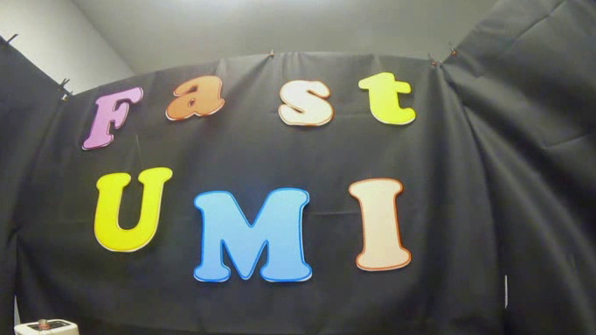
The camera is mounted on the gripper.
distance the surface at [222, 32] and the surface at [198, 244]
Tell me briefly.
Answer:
About 2260 mm, straight-line.
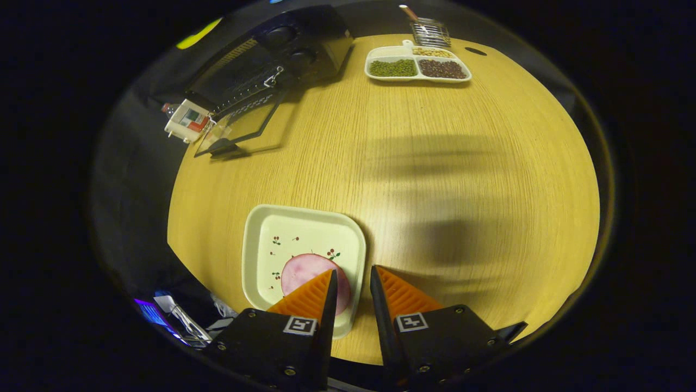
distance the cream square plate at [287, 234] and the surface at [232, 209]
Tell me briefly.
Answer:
About 132 mm, straight-line.
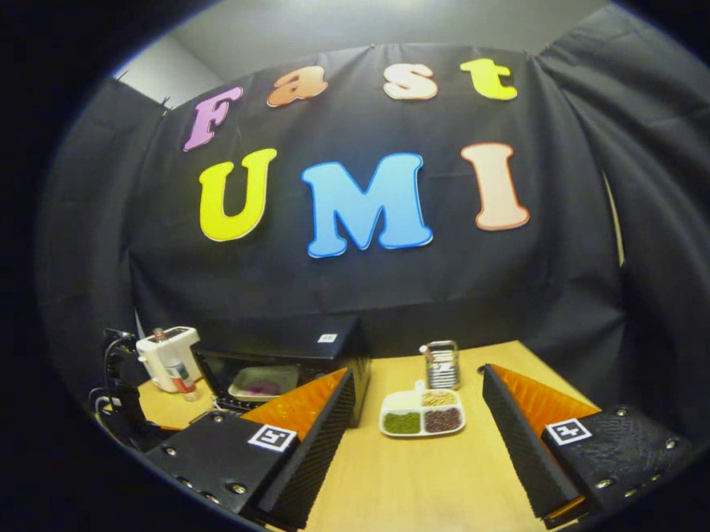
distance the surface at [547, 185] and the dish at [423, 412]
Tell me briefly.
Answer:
About 758 mm, straight-line.
